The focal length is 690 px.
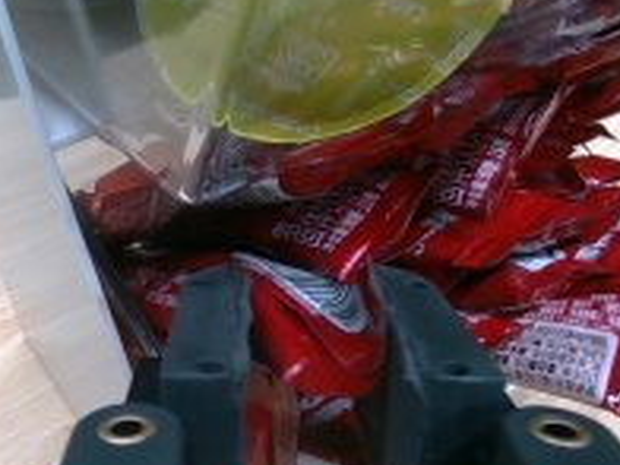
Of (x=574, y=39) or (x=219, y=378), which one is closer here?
(x=219, y=378)

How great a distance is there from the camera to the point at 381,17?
0.301 ft

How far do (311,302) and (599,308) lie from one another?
6.8 centimetres

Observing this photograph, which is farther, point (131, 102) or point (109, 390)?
point (109, 390)

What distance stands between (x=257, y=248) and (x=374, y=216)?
22 mm

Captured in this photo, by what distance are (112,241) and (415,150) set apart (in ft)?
0.183

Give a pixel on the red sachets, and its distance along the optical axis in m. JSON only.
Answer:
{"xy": [514, 219], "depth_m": 0.133}

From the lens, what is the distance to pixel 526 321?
5.37 inches

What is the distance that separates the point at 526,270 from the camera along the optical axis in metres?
0.141

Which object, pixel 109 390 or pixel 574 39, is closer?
pixel 574 39

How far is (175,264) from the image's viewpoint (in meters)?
0.118

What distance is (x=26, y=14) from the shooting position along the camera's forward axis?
0.105 m

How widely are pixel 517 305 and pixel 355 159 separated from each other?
0.049 m

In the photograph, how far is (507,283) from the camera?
0.138 meters

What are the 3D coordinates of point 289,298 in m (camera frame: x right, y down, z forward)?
(-0.003, 0.009, 0.095)

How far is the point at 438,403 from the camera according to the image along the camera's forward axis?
7.3cm

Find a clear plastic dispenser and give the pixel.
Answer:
(86, 49)

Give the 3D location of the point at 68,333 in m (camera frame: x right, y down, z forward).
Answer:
(-0.061, 0.025, 0.166)

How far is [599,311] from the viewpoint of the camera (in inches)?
5.31
